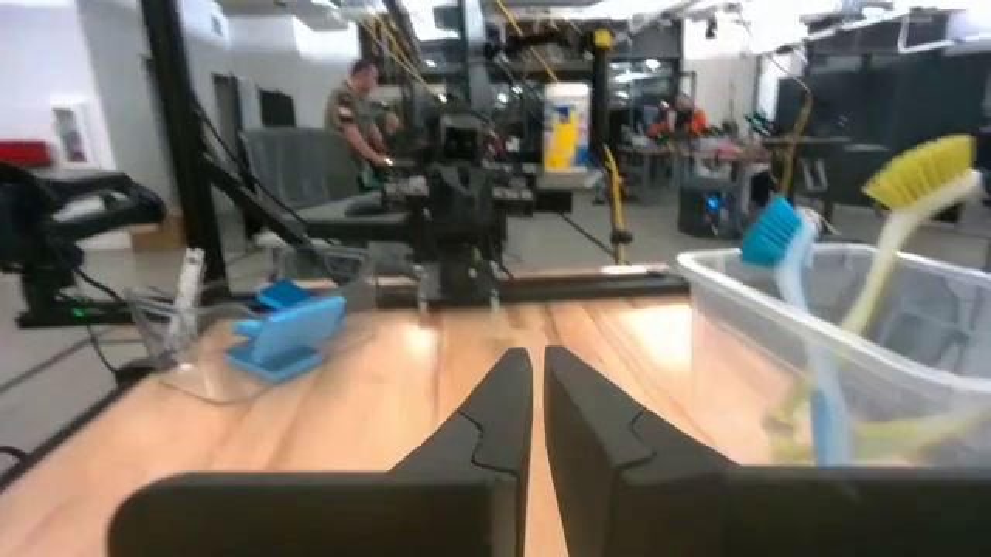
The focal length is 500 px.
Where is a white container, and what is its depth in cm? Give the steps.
Location: (569, 95)
Opposite edges: (545, 128), (587, 128)
Span in the image = 587 − 545 = 42 px
Real span ≈ 10.0 cm
Distance = focal length × real span ÷ span in the image = 500 × 10.0 ÷ 42 = 119.0 cm
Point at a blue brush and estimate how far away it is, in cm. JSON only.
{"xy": [782, 234], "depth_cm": 41.3}
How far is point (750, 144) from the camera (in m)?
4.78
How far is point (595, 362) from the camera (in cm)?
57.0
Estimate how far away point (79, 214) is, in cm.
77.1
